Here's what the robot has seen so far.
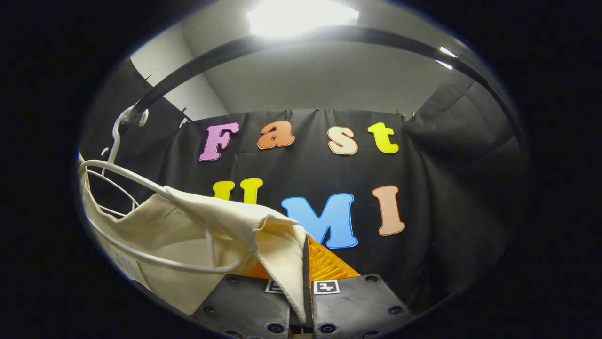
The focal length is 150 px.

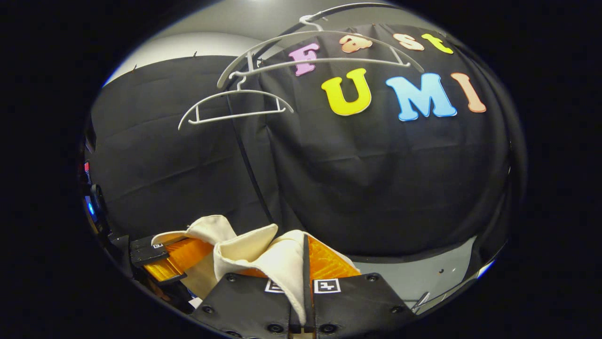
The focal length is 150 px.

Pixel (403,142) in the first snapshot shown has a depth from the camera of 85 centimeters.
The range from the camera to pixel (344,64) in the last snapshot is 69 centimeters.
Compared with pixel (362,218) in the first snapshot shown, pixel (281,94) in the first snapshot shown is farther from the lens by 149 centimeters.
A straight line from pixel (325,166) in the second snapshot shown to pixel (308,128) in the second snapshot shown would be 28 centimeters long.
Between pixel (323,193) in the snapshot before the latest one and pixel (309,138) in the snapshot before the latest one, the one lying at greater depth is pixel (309,138) in the snapshot before the latest one.
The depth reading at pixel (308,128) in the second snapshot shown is 88 centimeters.
